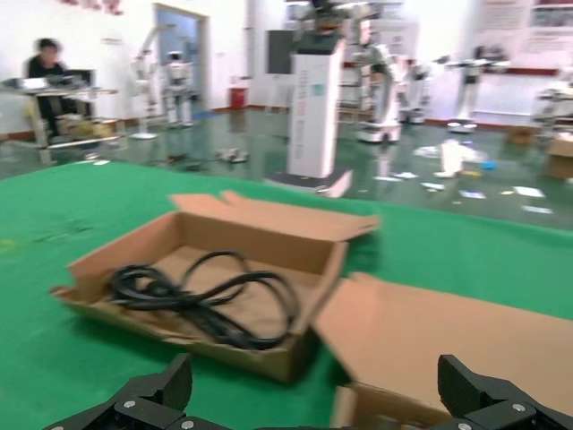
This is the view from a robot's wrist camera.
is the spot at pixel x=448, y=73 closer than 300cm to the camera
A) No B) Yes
A) No
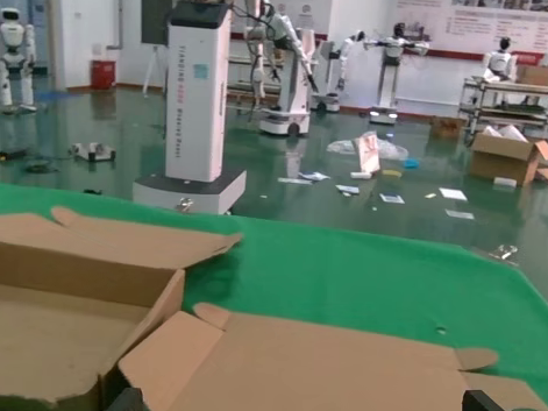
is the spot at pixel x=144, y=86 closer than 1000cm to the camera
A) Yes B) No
A) Yes
